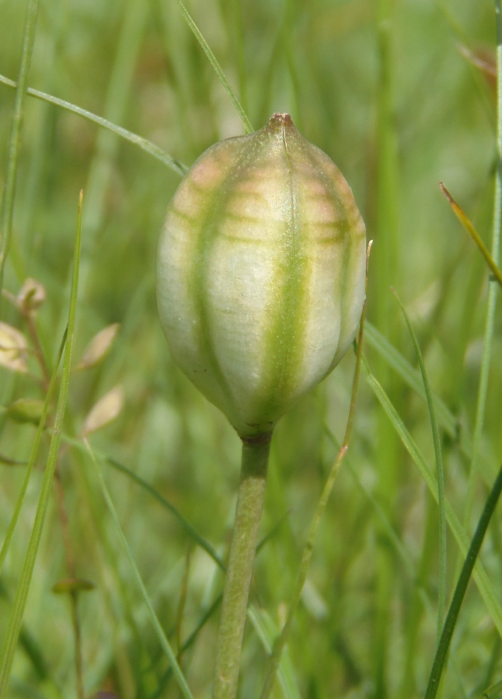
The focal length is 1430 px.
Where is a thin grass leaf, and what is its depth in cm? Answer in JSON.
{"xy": [439, 478], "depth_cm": 11.0}
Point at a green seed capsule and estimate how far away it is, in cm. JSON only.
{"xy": [262, 272], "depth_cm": 9.3}
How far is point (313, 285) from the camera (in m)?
0.095
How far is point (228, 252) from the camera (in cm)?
9.4
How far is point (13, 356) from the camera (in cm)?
12.4
